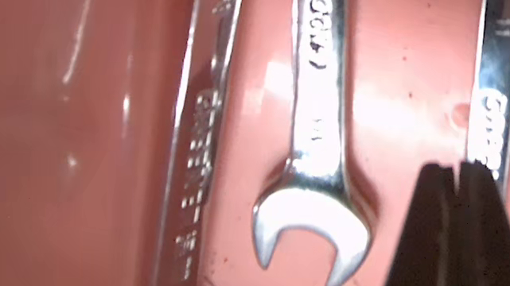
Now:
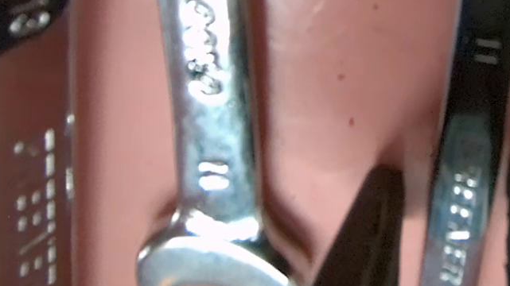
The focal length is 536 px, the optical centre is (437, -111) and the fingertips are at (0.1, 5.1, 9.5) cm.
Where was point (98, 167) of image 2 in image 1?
[229, 139]
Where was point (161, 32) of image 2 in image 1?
[291, 24]
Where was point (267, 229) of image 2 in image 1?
[348, 183]
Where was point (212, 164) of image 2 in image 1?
[317, 123]
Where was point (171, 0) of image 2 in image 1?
out of view
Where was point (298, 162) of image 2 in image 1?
[371, 128]
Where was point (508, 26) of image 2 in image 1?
out of view
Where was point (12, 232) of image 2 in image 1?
[183, 168]
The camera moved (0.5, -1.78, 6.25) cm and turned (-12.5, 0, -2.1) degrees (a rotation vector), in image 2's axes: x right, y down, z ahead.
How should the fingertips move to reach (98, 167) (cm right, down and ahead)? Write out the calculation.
In image 1: (229, 139)
Lens distortion: small
Without the rotation = (229, 139) rotated by (12.5, 0, 2.1) degrees = (237, 1)
Shift in y = 1 − 167 = -166 px
Pixels from centre = 1 − (-111) = 112 px
Depth = (focal length × move down − pixels from centre × move ahead) / shift = (536 × (-1.78) − 112 × 6.25) / (-166) = (-954.08 − 700) / (-166) = -1654.08 / (-166) = 10.0 cm
Right of the camera ≈ -6.3 cm
Down from the camera ≈ 4.8 cm
From the fingertips = (right, down, depth) − fingertips = (-6.3, 4.8, 10.0) − (0.1, 5.1, 9.5) = (-6.4, -0.3, 0.5) cm
Is that point where the fingertips would close? no
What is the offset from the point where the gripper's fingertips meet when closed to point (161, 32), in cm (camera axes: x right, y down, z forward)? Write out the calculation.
In image 1: (291, 24)
Lens distortion: small
Without the rotation = (291, 24) rotated by (12.5, 0, 2.1) degrees = (293, -101)
Shift in y = -101 − 32 = -133 px
Pixels from centre = -101 − (-111) = 10 px
Depth = (focal length × move down − pixels from centre × move ahead) / shift = (536 × (-1.78) − 10 × 6.25) / (-133) = (-954.08 − 62.5) / (-133) = -1016.58 / (-133) = 7.6 cm
Right of the camera ≈ -4.0 cm
Down from the camera ≈ 1.9 cm
From the fingertips = (right, down, depth) − fingertips = (-4.0, 1.9, 7.6) − (0.1, 5.1, 9.5) = (-4.1, -3.2, -1.9) cm
Is that point where the fingertips would close? no
